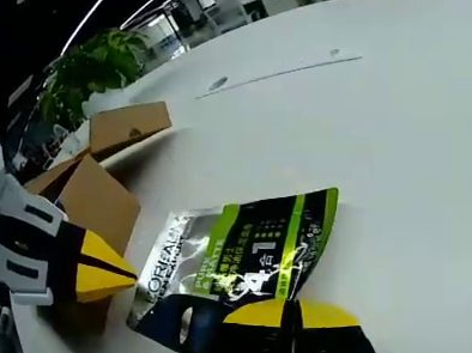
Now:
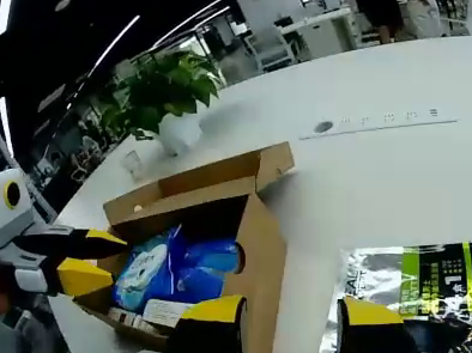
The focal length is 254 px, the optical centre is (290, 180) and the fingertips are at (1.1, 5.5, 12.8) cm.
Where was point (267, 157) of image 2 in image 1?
[112, 117]
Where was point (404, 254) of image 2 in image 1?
[223, 214]
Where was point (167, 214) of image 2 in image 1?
[48, 187]
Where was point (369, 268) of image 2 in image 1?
[188, 232]
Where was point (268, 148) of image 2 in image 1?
[121, 109]
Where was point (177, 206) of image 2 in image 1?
[53, 178]
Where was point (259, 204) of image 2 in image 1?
[96, 166]
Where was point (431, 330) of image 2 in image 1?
[217, 315]
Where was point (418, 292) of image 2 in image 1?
[217, 262]
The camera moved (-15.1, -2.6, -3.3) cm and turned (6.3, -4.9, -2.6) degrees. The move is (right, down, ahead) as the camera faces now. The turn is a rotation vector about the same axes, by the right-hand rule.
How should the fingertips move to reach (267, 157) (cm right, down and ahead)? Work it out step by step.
In image 1: (112, 117)
Lens distortion: too large to triangulate
Estimated depth: about 27.7 cm
Right of the camera = (x - centre x) * depth / focal length = (267 - 290) * 27.7 / 254 = -2.5 cm
Down from the camera = (y - centre y) * depth / focal length = (157 - 180) * 27.7 / 254 = -2.5 cm
From the fingertips = (right, down, depth) - fingertips = (-2.5, -2.5, 27.7) - (1.1, 5.5, 12.8) = (-3.6, -8.0, 14.9) cm
Would closing now pinch that exact spot? no
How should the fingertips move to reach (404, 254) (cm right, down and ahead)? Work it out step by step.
In image 1: (223, 214)
Lens distortion: too large to triangulate
Estimated depth: about 22.9 cm
Right of the camera: about 11.4 cm
Down from the camera: about 7.4 cm
From the fingertips = (right, down, depth) - fingertips = (11.4, 7.4, 22.9) - (1.1, 5.5, 12.8) = (10.3, 1.9, 10.1) cm
Would closing now pinch that exact spot? no
